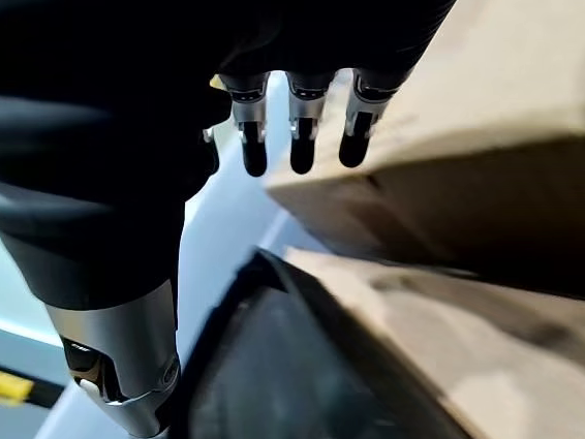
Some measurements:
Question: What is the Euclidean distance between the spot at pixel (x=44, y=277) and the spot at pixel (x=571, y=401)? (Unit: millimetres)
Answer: My estimate is 156 mm.

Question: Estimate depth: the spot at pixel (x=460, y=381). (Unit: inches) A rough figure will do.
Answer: Somewhere near 5 in.

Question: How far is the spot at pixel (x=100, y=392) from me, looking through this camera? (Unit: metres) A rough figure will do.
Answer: Looks like 0.08 m.

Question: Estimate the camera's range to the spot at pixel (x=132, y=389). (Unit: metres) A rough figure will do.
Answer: I'd say 0.08 m.

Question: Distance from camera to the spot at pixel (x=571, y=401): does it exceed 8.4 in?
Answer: no

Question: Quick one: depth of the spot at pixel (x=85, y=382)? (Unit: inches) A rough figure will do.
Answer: The depth is 3 in.

